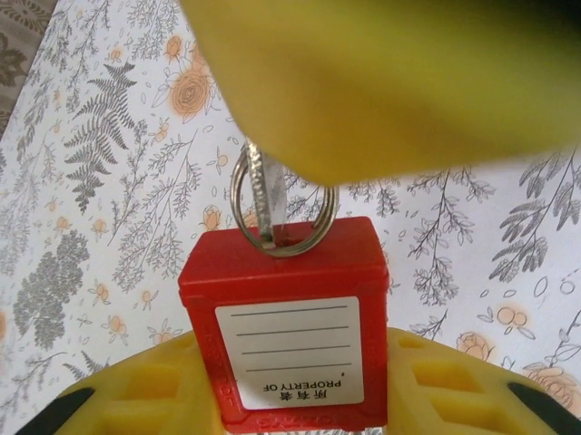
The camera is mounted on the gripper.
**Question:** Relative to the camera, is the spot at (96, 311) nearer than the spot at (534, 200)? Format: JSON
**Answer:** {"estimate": false}

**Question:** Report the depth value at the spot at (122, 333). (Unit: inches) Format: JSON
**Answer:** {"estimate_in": 12.0}

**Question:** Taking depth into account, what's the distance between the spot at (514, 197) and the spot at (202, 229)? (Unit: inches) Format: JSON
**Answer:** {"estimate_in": 8.5}

